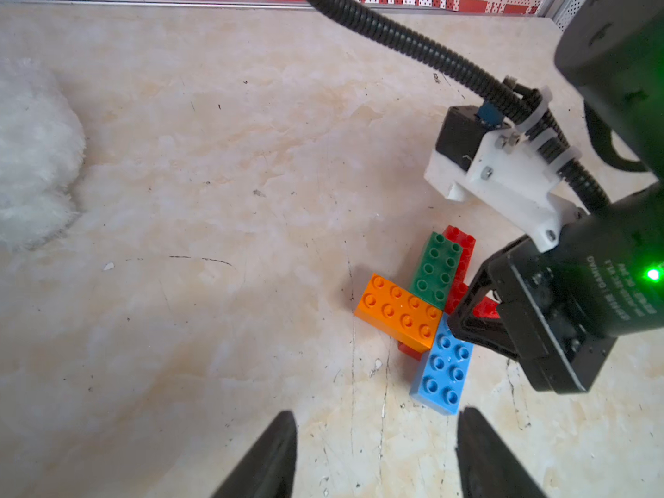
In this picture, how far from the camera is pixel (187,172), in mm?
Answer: 313
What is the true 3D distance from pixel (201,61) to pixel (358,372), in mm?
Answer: 364
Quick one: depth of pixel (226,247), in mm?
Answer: 285
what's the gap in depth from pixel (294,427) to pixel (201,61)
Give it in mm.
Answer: 284
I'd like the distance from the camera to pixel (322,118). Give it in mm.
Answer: 370
